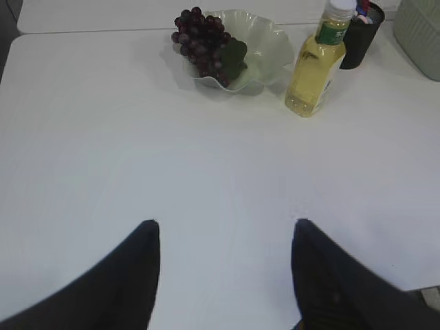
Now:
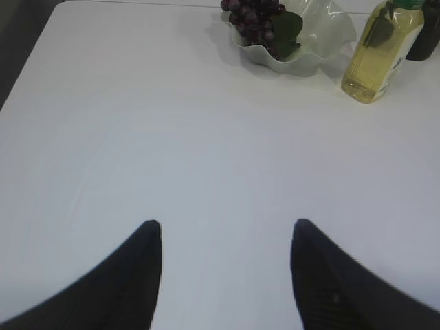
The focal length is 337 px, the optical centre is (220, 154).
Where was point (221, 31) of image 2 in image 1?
[174, 55]
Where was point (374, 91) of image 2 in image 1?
[312, 106]
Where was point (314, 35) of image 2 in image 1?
[259, 53]
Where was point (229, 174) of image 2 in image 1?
[194, 200]
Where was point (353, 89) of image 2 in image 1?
[294, 105]
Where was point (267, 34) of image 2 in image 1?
[216, 64]
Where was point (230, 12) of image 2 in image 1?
[181, 45]
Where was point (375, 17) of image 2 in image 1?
[305, 51]
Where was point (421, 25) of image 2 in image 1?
[343, 55]
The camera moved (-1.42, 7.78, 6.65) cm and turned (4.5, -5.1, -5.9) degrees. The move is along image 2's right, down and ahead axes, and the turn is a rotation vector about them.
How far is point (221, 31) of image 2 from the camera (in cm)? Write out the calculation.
In image 1: (174, 55)
Lens distortion: small
Without the rotation = (174, 55) rotated by (-4.5, 5.1, 5.9) degrees = (214, 81)
Parallax in y = 81 − 31 = 50 px
Pixels from centre = 81 − 154 = -73 px
Depth = (focal length × move down − pixels from centre × move ahead) ÷ parallax = (337 × 7.78 − (-73) × 6.65) ÷ 50 = (2621.86 − (-485.45)) ÷ 50 = 3107.31 ÷ 50 = 62.1 cm
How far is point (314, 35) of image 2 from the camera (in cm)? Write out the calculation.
In image 1: (259, 53)
Lens distortion: small
Without the rotation = (259, 53) rotated by (-4.5, 5.1, 5.9) degrees = (298, 86)
Parallax in y = 86 − 35 = 51 px
Pixels from centre = 86 − 154 = -68 px
Depth = (focal length × move down − pixels from centre × move ahead) ÷ parallax = (337 × 7.78 − (-68) × 6.65) ÷ 51 = (2621.86 − (-452.2)) ÷ 51 = 3074.06 ÷ 51 = 60.3 cm
